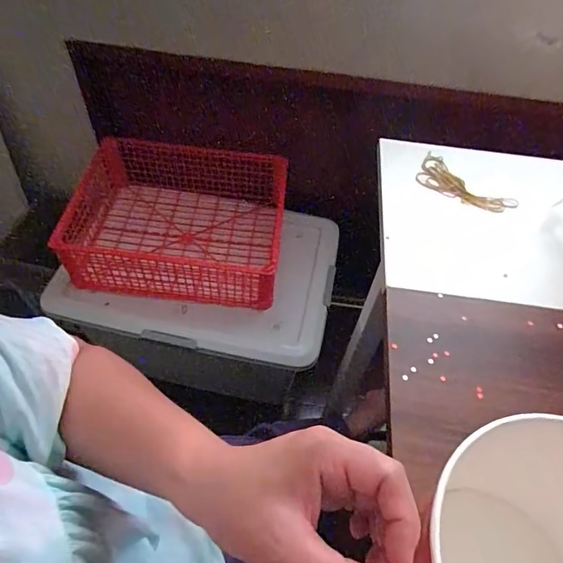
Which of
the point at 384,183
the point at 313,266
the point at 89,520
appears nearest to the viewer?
the point at 89,520

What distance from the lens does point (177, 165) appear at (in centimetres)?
107.2

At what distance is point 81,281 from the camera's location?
939mm

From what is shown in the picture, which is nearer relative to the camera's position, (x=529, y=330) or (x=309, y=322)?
(x=529, y=330)

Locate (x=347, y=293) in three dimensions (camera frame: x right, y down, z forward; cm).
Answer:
(15.0, 2.6, 96.6)

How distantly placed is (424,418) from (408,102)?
2.239 ft

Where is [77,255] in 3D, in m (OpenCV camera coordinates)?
(-0.422, -0.053, 0.875)

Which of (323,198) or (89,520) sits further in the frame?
(323,198)

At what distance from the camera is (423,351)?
0.43 m

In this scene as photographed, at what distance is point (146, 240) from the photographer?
1027 millimetres

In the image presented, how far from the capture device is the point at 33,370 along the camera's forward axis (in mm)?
283

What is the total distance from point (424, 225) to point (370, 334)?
0.782ft

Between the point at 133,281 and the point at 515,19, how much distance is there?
37.52 inches

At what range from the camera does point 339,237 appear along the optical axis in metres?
1.05

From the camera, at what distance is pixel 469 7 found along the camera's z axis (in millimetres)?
834

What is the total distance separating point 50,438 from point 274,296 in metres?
0.68

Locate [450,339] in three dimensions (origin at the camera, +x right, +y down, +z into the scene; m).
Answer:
(0.174, 0.060, 0.435)

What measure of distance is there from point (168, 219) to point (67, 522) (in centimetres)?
88.5

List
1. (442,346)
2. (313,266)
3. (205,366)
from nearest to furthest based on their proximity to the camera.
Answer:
(442,346) → (205,366) → (313,266)

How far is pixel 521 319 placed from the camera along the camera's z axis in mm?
455

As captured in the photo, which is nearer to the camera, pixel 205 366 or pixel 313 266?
pixel 205 366

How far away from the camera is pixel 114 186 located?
43.20 inches

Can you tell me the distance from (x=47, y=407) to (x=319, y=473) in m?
0.20
